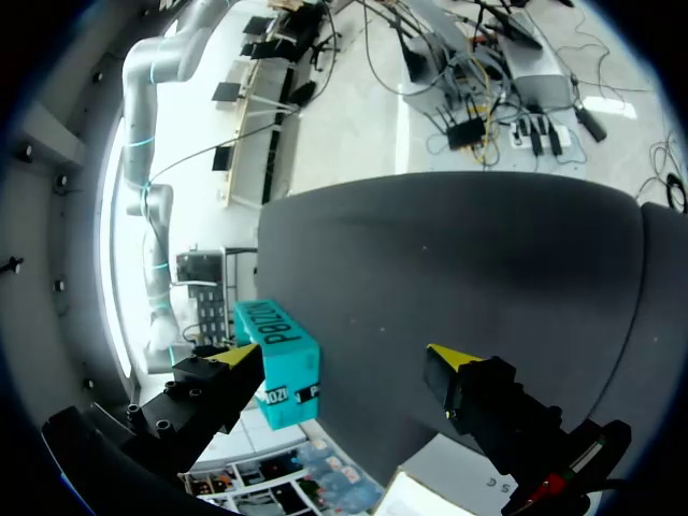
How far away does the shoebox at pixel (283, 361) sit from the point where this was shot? 19.8 inches
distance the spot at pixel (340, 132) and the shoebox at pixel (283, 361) 74.5 inches
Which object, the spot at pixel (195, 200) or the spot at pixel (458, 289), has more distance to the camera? the spot at pixel (195, 200)
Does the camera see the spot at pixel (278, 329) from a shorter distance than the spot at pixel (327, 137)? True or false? true
